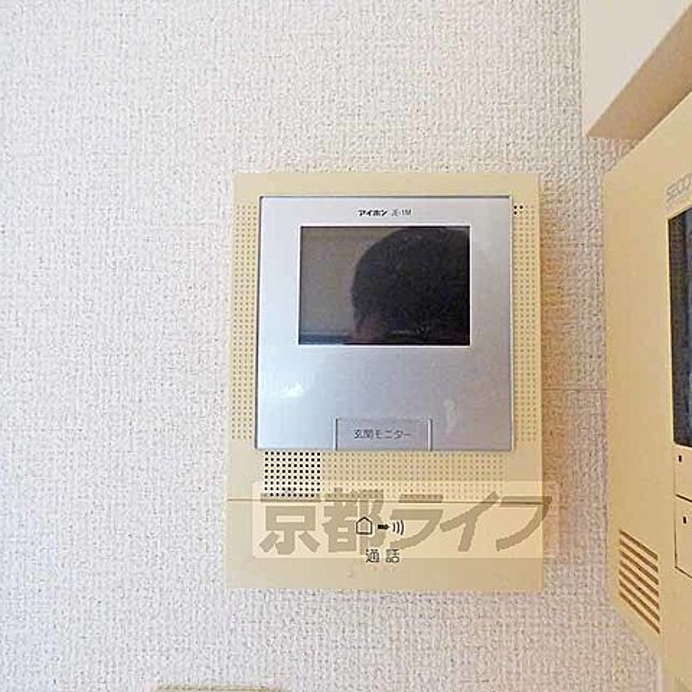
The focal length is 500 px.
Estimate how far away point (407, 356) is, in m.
0.224
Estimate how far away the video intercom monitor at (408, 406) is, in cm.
23.9
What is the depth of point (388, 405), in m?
0.224
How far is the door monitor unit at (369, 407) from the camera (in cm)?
23.9
